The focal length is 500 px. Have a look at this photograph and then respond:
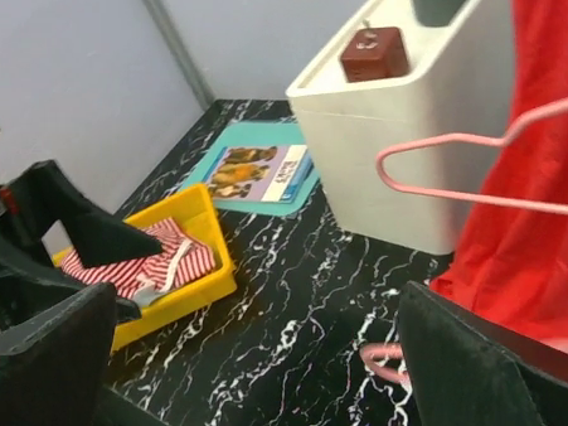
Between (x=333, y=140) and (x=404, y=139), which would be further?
(x=333, y=140)

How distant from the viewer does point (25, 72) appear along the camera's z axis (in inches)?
34.64

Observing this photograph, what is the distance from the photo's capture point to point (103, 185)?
104.7 cm

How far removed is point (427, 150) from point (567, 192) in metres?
0.168

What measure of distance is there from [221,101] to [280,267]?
1.988ft

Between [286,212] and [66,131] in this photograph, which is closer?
[286,212]

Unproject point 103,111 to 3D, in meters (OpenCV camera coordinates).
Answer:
(-0.380, -0.214, 1.023)

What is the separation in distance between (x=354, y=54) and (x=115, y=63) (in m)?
0.663

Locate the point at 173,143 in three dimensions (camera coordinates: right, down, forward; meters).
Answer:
(-0.268, -0.168, 1.180)

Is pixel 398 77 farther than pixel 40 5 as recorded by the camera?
No

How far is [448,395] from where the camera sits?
10.8 centimetres

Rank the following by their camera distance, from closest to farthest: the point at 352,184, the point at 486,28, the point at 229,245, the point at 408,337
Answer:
the point at 408,337
the point at 486,28
the point at 352,184
the point at 229,245

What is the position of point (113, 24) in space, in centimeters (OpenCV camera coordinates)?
(-35.4, -39.2, 101.3)

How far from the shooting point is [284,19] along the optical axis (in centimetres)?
96.4

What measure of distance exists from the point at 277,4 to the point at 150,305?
606 millimetres

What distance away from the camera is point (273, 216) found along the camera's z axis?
2.847 feet

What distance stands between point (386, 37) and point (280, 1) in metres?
0.461

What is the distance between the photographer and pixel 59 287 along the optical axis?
31.5 cm

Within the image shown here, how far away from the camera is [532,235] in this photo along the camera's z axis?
1.566ft

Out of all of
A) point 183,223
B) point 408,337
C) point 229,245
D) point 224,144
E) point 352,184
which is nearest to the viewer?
point 408,337

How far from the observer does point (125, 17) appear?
1.033 metres

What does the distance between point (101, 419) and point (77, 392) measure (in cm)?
66.6

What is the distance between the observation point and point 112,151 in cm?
105.4
